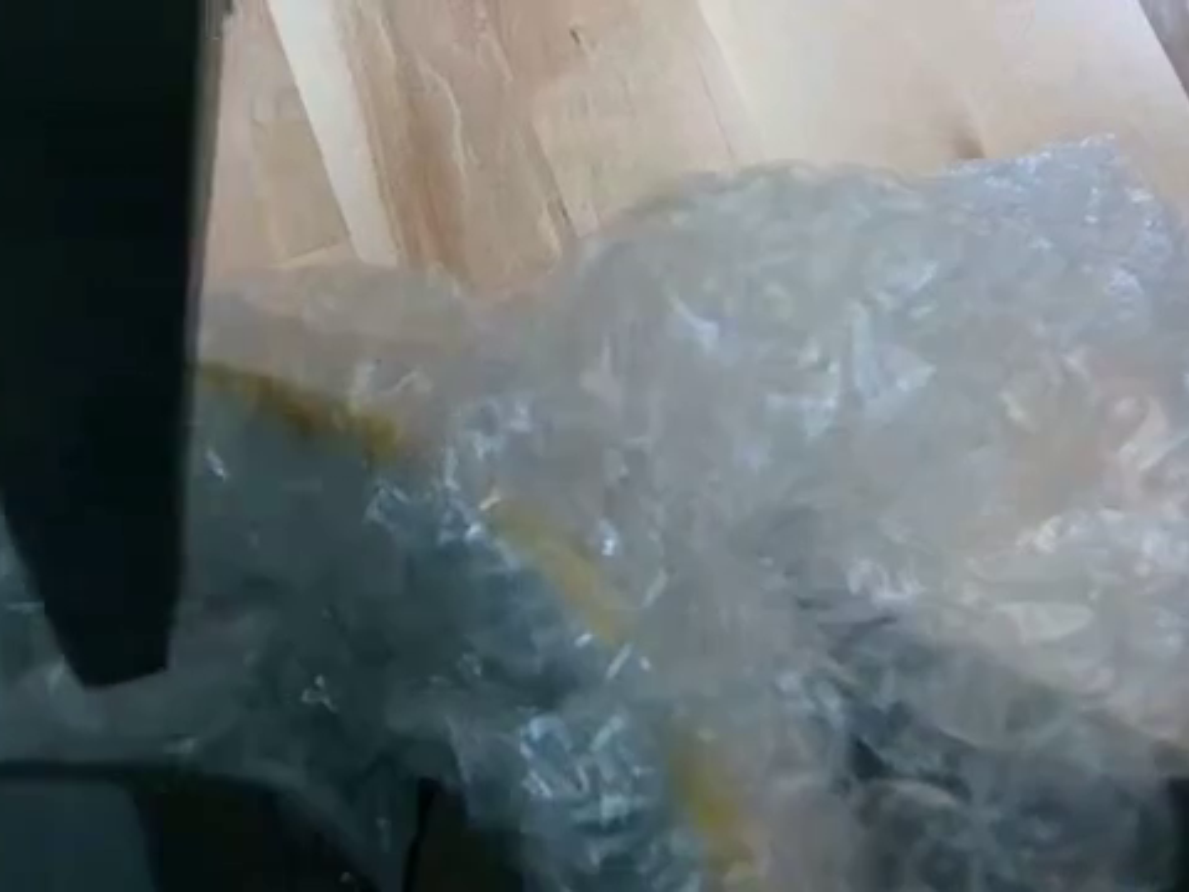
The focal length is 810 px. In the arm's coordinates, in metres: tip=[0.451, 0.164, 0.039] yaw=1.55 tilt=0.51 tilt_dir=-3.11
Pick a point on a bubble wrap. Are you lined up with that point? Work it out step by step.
Bubble wrap: pixel (813, 484)
Spot straight below the gripper: (585, 580)
Error right in the image ~ 0.043 m
Error up in the image ~ 0.018 m
Image right, in the arm's axes = (cos(yaw), sin(yaw)) = (cos(1.55), sin(1.55)) = (0.021, 1.000)
Image up, in the arm's axes = (-sin(yaw), cos(yaw)) = (-1.000, 0.021)
Move = error right * image right + error up * image up = 0.043 * (0.021, 1.000) + 0.018 * (-1.000, 0.021) = (-0.017, 0.043) m
Target = tip + move = (0.451, 0.164) + (-0.017, 0.043) = (0.434, 0.207) m
Length of the move = sqrt((-0.017)**2 + 0.043**2) = 0.046 m
Lined up (within 0.02 m)? 0.046 >= 0.02, so no
